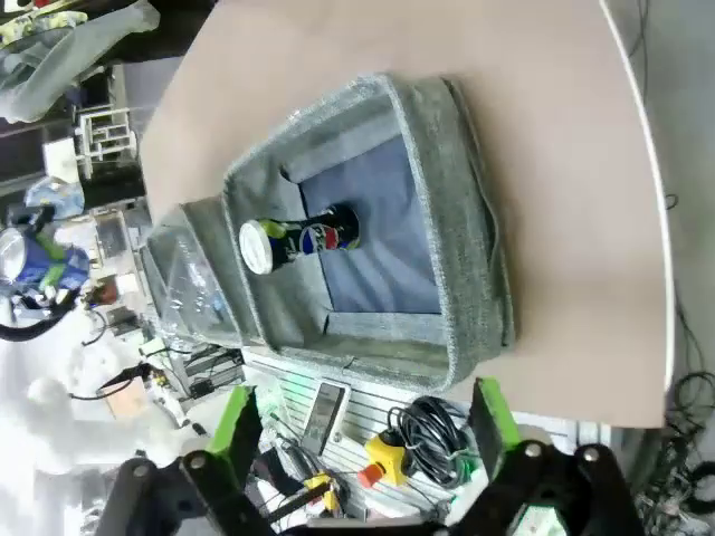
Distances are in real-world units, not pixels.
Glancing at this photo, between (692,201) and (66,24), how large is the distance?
1.810 m

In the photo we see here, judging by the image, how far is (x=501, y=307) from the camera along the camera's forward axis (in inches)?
11.08

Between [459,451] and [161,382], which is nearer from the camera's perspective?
[459,451]

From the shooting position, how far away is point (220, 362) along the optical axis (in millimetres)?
2522

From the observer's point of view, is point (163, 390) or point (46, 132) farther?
point (46, 132)

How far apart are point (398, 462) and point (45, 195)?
13.576 ft

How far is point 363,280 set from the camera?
16.77 inches

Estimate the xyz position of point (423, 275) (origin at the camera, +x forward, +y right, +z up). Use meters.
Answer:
(0.358, 0.060, 0.001)

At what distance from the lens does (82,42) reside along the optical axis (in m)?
0.804

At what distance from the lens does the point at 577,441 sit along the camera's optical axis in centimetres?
41.7

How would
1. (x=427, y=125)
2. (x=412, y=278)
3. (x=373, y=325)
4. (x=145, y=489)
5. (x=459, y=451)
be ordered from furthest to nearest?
(x=459, y=451)
(x=373, y=325)
(x=412, y=278)
(x=427, y=125)
(x=145, y=489)

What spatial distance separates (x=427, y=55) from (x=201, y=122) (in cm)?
50.4

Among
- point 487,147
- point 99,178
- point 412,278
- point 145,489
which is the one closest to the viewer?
point 145,489

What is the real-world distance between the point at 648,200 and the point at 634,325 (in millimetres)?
85

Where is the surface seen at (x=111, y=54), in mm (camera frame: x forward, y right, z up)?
(956, -772, 696)

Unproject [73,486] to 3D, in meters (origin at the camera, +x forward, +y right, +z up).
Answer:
(4.036, -3.961, -2.936)

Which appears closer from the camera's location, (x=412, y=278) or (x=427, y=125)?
(x=427, y=125)

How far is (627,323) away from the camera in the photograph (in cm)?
23.0

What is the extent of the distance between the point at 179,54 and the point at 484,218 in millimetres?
1336

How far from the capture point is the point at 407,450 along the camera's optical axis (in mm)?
656

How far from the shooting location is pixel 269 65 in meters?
0.452

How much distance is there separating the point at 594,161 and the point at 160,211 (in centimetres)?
106.7

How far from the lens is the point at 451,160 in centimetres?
24.6
